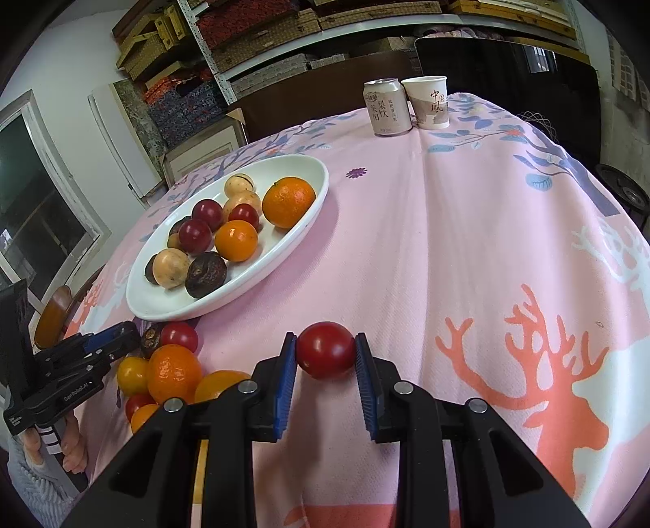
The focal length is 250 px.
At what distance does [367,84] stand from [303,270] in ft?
1.02

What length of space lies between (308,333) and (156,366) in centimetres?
10.3

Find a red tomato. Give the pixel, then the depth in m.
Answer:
[326, 350], 0.107 m

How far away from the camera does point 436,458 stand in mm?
45

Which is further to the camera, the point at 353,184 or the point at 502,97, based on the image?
the point at 502,97

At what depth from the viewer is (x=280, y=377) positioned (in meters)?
0.08

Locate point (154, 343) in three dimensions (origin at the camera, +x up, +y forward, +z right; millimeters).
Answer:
(-55, 165, -142)

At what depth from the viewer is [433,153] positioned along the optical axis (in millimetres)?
250

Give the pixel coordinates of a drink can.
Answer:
(386,106)

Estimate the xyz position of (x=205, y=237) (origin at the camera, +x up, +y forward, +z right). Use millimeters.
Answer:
(41, 238, -127)

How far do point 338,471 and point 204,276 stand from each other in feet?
0.53

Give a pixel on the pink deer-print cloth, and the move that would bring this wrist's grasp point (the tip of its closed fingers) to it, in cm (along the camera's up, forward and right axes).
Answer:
(487, 243), offset (5.9, 1.1, 10.5)

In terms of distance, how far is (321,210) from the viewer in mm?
240

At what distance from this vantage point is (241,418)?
0.06 metres

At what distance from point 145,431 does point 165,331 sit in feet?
0.43

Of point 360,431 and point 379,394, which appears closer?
point 379,394

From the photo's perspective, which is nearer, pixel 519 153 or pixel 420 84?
pixel 519 153

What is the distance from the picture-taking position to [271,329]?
16.4cm

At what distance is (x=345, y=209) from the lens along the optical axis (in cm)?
22.8

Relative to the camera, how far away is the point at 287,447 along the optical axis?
0.10 meters

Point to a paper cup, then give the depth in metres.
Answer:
[428, 101], 0.276 metres
